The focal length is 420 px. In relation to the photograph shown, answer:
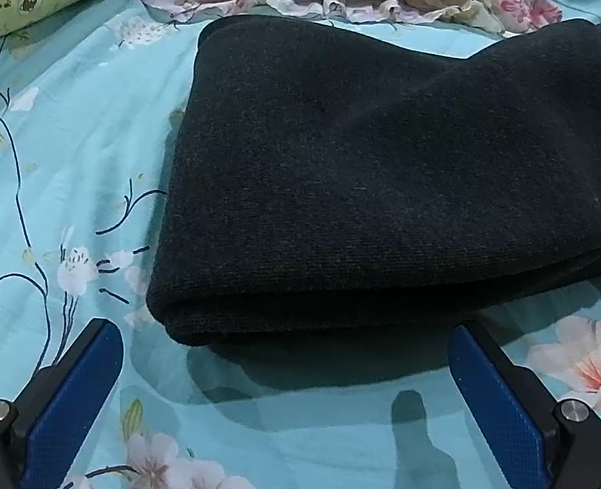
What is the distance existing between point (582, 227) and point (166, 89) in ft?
0.839

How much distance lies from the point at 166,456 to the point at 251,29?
0.588ft

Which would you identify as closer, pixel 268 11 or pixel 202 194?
pixel 202 194

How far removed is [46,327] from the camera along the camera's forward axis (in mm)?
146

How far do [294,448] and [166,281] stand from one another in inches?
2.59

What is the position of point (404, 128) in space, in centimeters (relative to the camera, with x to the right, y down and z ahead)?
(3.9, -4.2, 14.6)

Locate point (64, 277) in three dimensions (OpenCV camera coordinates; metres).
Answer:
(-0.101, 0.016, 0.159)

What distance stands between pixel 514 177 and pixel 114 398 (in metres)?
0.156

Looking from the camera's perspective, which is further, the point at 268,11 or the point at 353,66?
the point at 268,11

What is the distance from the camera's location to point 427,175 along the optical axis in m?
0.134

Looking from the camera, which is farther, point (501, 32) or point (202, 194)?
point (501, 32)

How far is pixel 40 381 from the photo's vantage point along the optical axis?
0.259 ft

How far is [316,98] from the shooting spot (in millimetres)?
155

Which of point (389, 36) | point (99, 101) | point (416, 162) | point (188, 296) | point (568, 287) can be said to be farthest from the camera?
point (389, 36)

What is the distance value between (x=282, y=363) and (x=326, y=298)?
0.040 m

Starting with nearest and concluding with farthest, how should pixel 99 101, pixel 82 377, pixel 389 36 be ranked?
pixel 82 377 < pixel 99 101 < pixel 389 36

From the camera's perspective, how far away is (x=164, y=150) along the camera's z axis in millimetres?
213

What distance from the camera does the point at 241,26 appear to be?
0.590ft

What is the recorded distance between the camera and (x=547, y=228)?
0.402 feet

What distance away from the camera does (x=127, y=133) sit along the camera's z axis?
0.738 ft

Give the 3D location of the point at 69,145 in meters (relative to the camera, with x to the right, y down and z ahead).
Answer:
(-0.142, -0.058, 0.222)

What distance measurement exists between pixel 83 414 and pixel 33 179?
0.173 m

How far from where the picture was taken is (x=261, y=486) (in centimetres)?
11.2
